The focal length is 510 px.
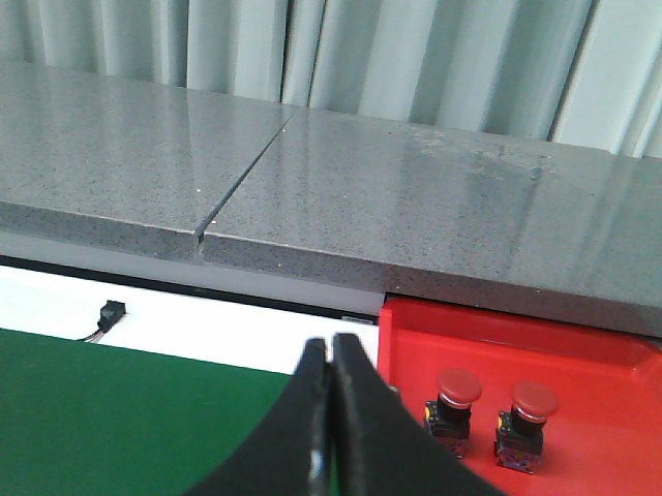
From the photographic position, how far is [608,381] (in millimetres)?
579

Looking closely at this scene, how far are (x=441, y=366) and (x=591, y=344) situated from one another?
7.11 inches

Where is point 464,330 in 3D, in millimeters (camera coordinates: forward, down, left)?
(606, 112, -163)

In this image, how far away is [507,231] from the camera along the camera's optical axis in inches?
26.91

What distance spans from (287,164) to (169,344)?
36.6 cm

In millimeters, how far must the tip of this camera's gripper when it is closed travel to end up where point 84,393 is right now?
344

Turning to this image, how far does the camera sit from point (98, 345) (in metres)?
0.435

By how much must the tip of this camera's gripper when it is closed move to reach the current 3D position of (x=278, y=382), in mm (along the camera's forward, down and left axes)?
(306, 90, 44)

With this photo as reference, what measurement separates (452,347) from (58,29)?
1.109m

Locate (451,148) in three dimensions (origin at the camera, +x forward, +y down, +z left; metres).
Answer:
(1.015, -0.175, -0.246)

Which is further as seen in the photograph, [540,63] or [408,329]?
[540,63]

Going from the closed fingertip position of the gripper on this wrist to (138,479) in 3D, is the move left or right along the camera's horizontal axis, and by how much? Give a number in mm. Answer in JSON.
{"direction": "left", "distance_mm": 126}

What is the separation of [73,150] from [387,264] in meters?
0.503

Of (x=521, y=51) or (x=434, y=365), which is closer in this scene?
(x=434, y=365)

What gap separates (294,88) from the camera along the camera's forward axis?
1.131 meters

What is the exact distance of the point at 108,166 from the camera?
71.6 cm

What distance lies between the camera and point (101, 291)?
0.618m

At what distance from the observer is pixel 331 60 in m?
1.100

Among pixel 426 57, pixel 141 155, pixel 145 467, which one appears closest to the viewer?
pixel 145 467

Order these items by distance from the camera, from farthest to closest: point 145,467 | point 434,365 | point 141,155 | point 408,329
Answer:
point 141,155 → point 408,329 → point 434,365 → point 145,467

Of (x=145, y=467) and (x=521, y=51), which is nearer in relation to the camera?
(x=145, y=467)

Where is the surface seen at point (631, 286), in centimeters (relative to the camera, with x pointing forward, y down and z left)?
(58.8, 5.8, -34.7)

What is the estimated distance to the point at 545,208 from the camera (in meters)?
0.780

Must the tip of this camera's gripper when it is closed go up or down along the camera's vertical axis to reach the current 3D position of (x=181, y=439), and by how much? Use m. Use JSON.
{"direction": "down", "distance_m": 0.113}

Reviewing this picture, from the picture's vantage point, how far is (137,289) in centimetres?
62.9

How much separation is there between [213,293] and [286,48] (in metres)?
0.683

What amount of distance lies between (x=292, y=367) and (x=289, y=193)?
26.0 centimetres
